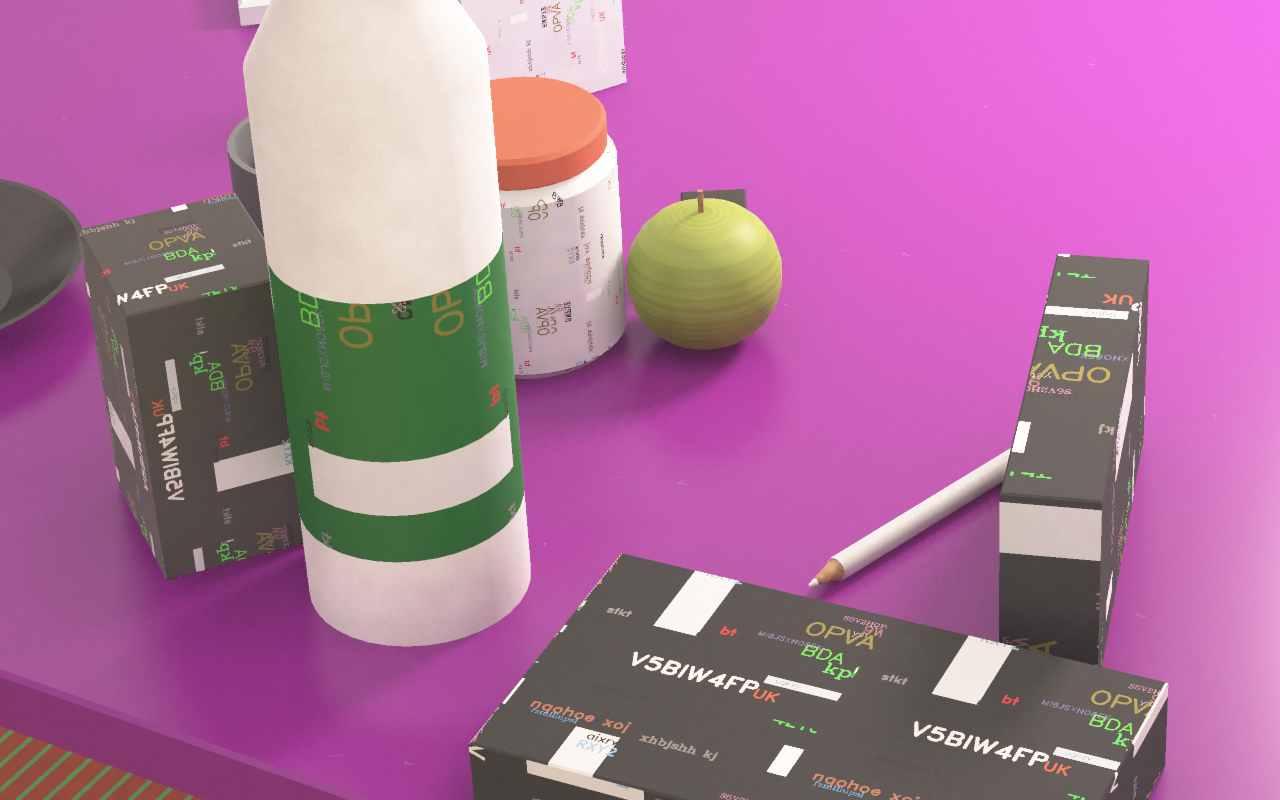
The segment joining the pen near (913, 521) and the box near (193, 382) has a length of 0.29 meters.
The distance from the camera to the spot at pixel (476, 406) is 1.30 meters.
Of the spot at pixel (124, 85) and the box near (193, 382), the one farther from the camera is the spot at pixel (124, 85).
